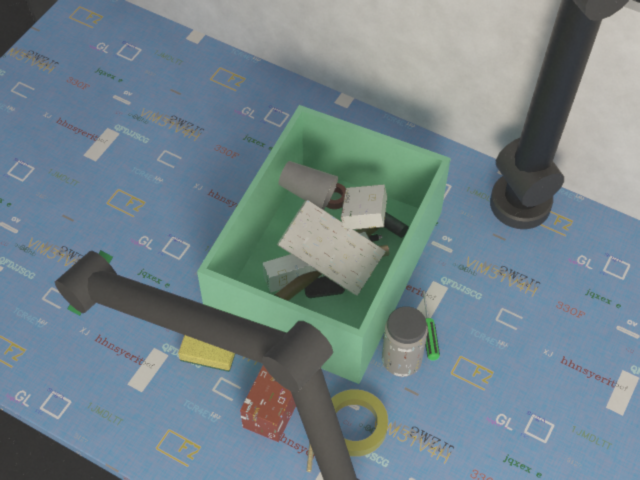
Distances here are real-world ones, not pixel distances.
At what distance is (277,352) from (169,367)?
0.650m

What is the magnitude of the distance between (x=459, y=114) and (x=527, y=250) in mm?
300

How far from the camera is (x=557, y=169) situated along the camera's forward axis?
6.198 ft

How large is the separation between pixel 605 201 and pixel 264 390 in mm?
776

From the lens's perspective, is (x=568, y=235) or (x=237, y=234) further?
(x=568, y=235)

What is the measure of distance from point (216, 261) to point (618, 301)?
2.415ft

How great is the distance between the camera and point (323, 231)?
1.836 m

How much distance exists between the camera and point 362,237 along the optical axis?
72.61 inches

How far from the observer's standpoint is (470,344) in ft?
6.081

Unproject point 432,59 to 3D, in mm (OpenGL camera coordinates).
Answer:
(212, 340, -1961)

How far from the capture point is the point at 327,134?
6.407 feet

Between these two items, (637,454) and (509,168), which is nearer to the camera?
(637,454)

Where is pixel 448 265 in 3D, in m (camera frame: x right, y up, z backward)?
(0.240, -0.048, -1.945)

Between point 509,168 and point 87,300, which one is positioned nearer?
point 87,300

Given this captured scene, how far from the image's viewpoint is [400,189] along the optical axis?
6.530 feet

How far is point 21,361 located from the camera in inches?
72.16

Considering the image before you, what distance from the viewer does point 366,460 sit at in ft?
5.687

